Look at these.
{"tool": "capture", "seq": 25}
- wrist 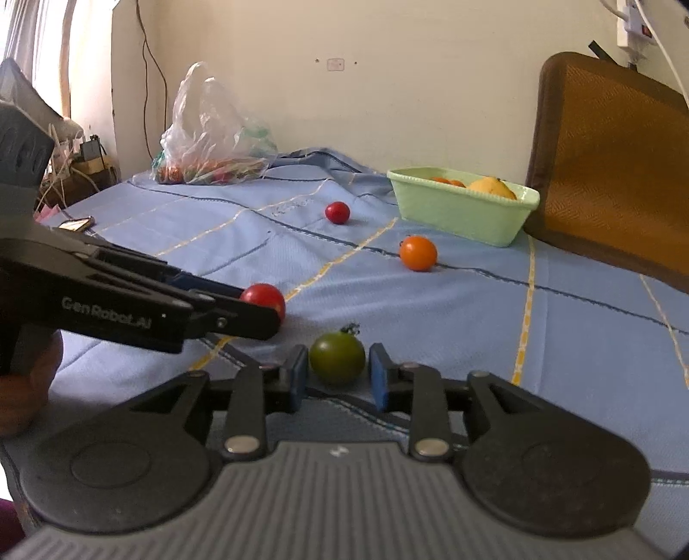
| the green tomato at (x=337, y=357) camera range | 135 mm |
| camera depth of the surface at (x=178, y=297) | 113 mm |
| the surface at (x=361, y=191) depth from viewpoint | 450 mm |
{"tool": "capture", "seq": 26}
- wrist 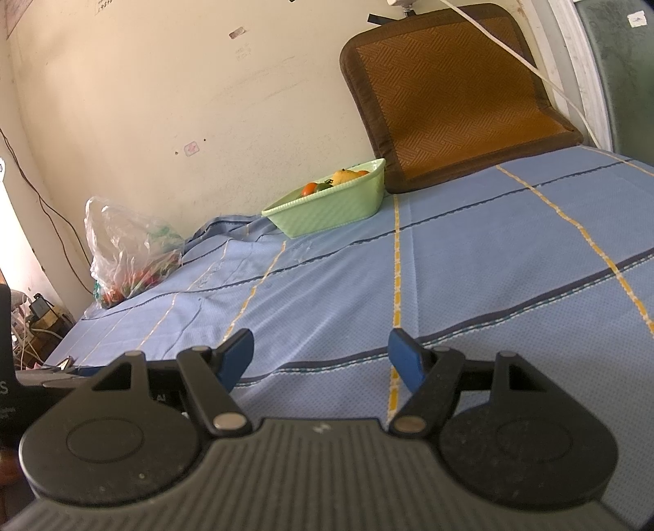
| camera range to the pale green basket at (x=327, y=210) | 375 mm |
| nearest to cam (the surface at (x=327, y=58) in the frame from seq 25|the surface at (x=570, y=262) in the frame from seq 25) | the surface at (x=570, y=262) in the frame from seq 25 |
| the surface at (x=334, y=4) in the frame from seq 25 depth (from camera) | 410 mm |
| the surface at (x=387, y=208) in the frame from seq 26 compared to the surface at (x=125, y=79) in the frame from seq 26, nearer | the surface at (x=387, y=208) in the frame from seq 26 |
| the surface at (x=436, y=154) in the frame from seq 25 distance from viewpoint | 477 mm |
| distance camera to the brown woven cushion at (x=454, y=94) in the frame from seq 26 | 431 mm |
